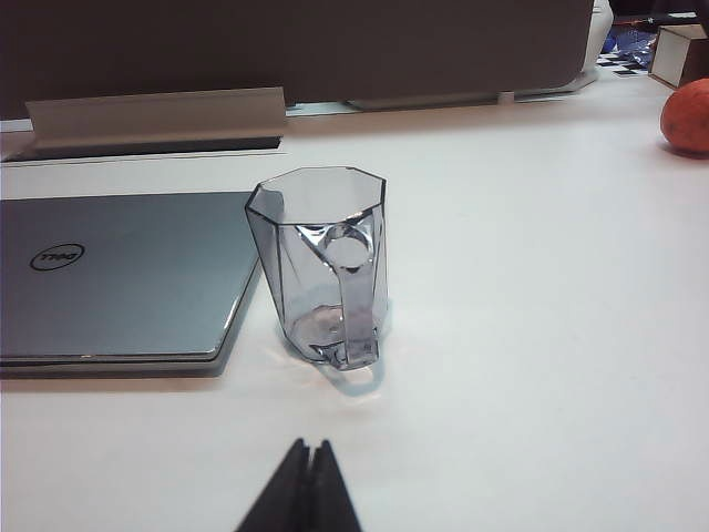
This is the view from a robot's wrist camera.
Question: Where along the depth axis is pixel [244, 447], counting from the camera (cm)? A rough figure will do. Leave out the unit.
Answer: 27

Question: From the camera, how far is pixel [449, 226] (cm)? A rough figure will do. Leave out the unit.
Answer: 45

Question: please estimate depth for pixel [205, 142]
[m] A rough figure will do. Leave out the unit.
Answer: 0.69

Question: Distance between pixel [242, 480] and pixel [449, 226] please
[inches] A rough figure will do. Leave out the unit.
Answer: 11

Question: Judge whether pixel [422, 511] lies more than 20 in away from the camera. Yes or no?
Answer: no

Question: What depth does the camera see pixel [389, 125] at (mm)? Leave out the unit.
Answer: 696

